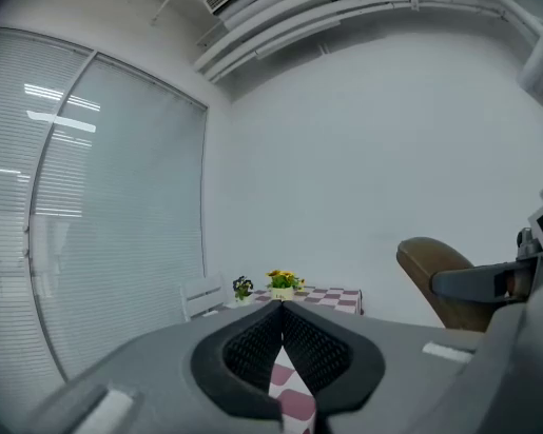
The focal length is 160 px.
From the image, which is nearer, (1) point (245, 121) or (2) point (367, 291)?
(2) point (367, 291)

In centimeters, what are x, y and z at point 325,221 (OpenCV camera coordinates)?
(31.8, 2.7, 90.8)

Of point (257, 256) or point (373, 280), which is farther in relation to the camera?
point (257, 256)

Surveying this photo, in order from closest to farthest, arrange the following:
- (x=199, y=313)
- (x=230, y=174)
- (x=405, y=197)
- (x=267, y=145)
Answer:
(x=405, y=197) < (x=199, y=313) < (x=267, y=145) < (x=230, y=174)

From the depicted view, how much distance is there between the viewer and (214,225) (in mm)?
1258

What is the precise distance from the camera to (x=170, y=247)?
948 mm

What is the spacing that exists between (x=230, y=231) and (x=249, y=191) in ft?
1.21

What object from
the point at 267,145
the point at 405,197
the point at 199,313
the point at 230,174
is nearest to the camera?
the point at 405,197

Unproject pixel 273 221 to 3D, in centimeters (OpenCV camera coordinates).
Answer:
(1.4, 3.3, 109.3)

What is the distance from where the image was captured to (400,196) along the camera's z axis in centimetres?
69.6

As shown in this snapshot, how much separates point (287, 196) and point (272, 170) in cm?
24.3

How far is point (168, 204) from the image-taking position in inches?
38.09

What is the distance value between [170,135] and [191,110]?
0.34 metres

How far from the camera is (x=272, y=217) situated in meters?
1.10

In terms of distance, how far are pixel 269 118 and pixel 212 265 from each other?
1285 millimetres

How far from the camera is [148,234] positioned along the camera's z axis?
83.7cm

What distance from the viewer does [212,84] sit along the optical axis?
4.259 ft

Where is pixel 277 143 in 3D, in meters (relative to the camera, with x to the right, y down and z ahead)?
(0.044, -0.552, 1.141)

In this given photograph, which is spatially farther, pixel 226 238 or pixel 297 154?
pixel 226 238

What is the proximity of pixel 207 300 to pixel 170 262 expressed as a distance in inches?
14.35

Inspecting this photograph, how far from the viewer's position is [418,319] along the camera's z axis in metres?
0.57

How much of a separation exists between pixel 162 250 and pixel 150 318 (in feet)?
1.44

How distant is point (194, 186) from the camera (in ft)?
3.77
